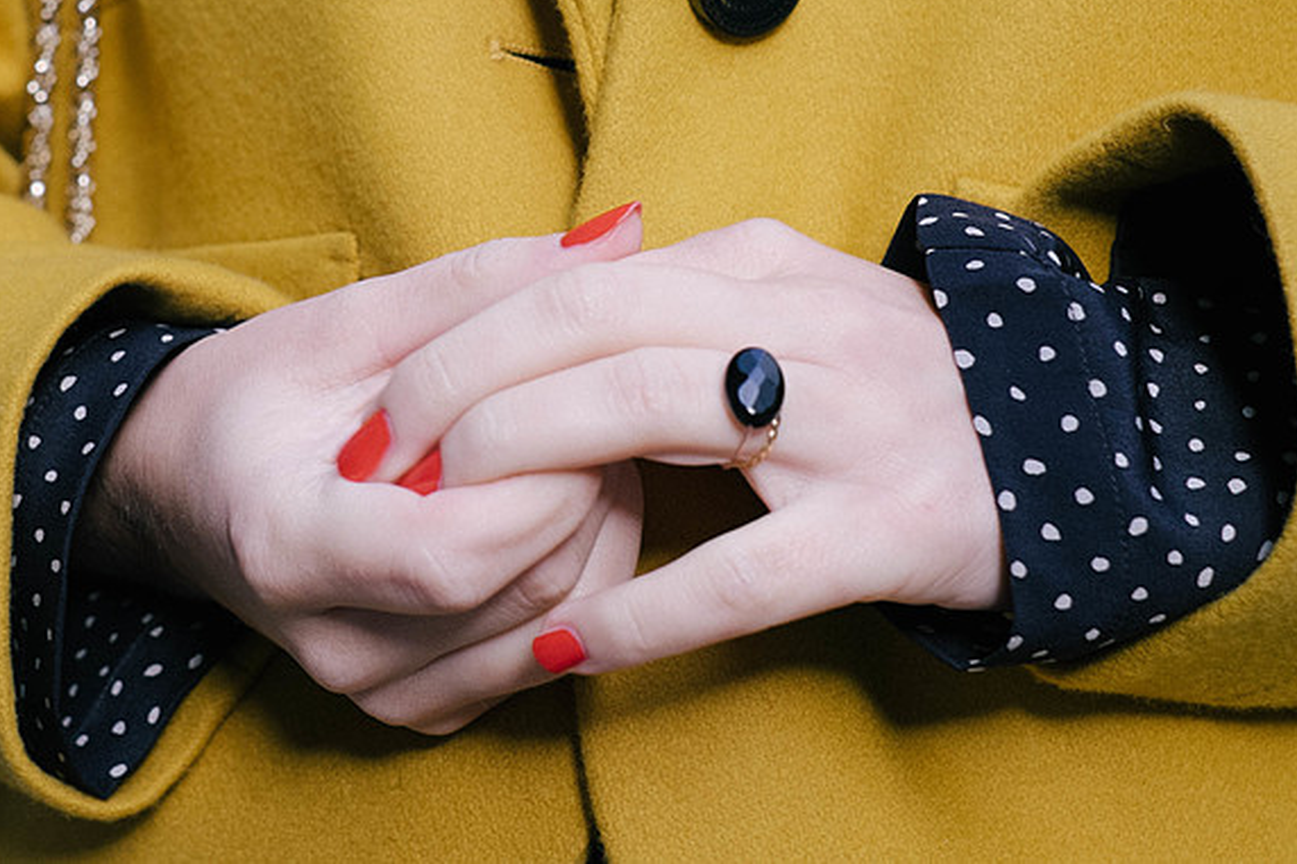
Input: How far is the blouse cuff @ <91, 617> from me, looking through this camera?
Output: Maybe 67.9 cm.
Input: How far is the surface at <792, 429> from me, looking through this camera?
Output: Maybe 57.9 cm.
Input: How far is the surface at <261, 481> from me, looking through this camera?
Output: Maybe 60.1 cm.
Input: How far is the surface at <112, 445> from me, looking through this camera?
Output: Maybe 65.4 cm.
